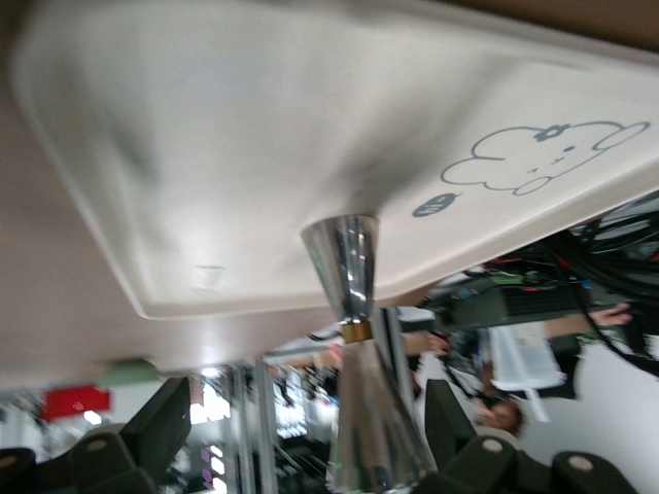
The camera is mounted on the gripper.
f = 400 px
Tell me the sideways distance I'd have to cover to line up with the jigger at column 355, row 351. Something like 21 millimetres to the right.
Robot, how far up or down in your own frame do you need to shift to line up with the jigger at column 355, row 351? 15 millimetres up.
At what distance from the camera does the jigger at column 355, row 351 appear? 181 millimetres or so.
